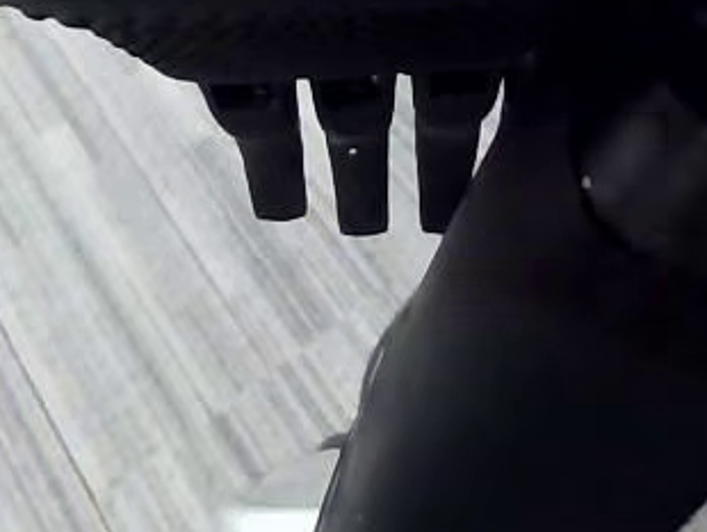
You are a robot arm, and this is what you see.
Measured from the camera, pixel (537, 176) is 6.6 centimetres away.
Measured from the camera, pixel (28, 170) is 71.9 centimetres away.
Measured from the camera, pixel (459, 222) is 7.6 centimetres away.
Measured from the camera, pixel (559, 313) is 6.9 centimetres away.
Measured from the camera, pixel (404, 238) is 62.8 centimetres away.
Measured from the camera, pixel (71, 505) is 62.7 centimetres away.
